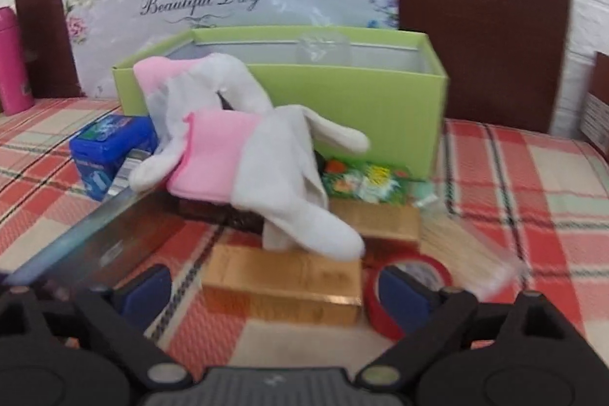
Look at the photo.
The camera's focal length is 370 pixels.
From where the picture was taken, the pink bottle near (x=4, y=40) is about 46 cm away.
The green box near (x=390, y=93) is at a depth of 24 cm.
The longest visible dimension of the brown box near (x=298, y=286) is 8 cm.
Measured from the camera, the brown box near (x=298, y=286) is 17 cm away.
